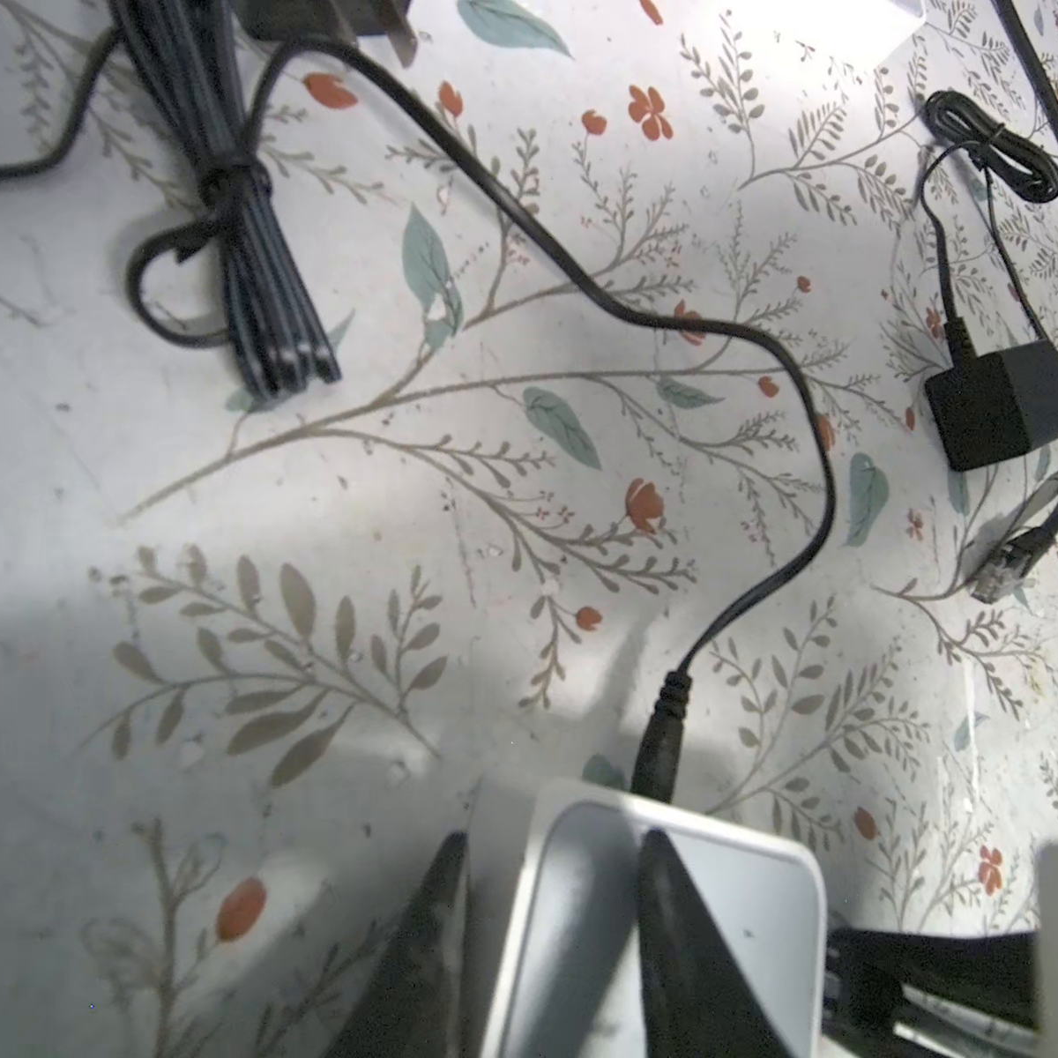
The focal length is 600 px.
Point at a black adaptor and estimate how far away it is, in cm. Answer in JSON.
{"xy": [1003, 409], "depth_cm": 20.2}
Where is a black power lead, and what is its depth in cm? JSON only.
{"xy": [168, 56], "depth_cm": 9.6}
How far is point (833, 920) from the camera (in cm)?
14.7
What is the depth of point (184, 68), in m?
0.096
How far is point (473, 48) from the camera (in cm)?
14.2
